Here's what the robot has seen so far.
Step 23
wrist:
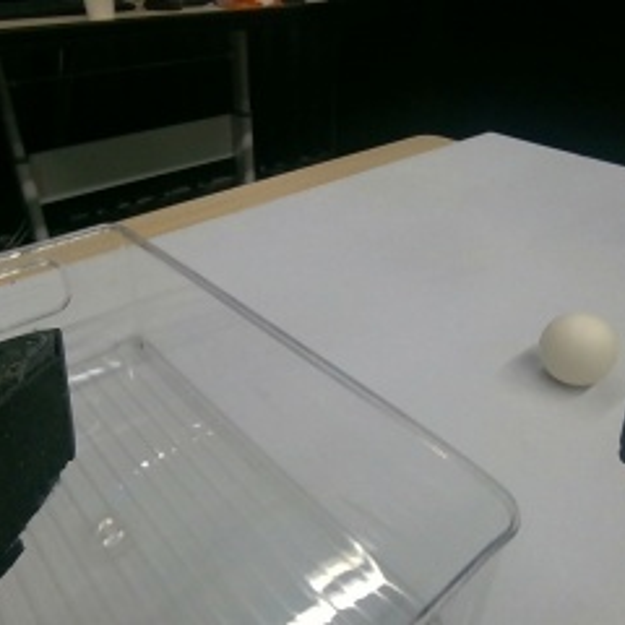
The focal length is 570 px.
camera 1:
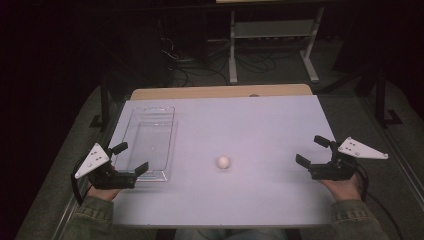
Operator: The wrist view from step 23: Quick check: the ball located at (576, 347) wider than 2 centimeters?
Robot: Yes.
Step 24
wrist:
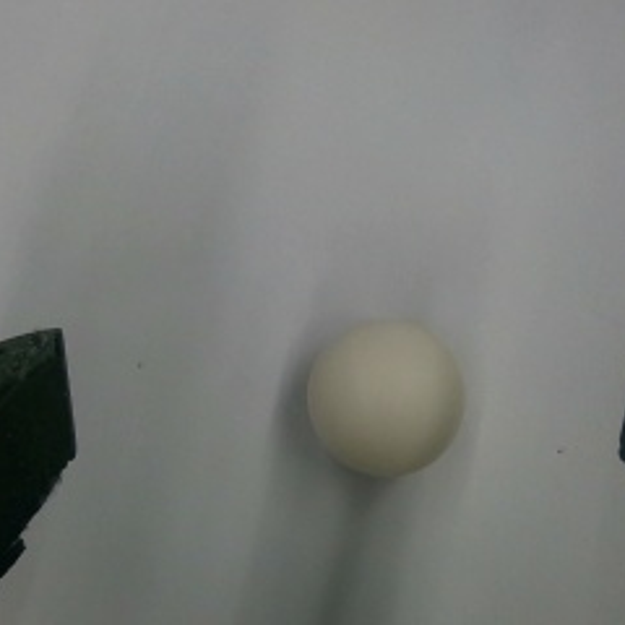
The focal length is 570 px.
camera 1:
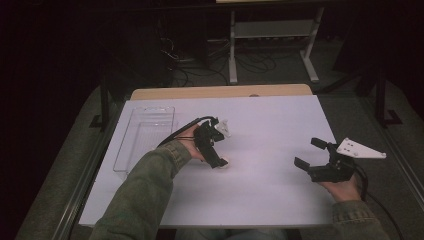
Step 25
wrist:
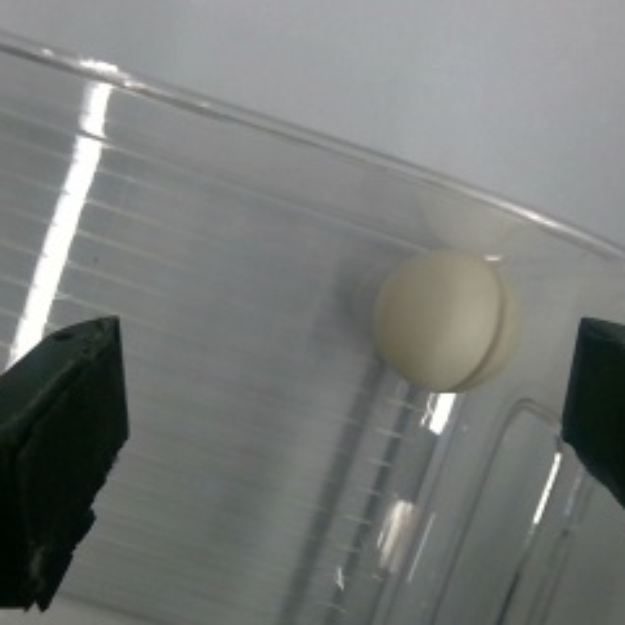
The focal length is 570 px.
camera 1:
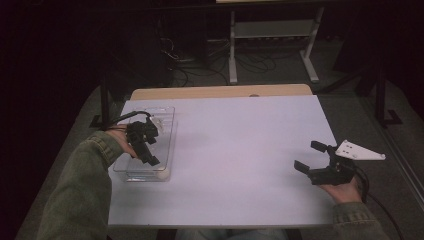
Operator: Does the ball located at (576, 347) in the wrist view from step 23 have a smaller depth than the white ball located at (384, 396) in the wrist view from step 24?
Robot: No.
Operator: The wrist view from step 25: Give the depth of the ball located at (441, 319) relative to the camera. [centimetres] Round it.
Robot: 14
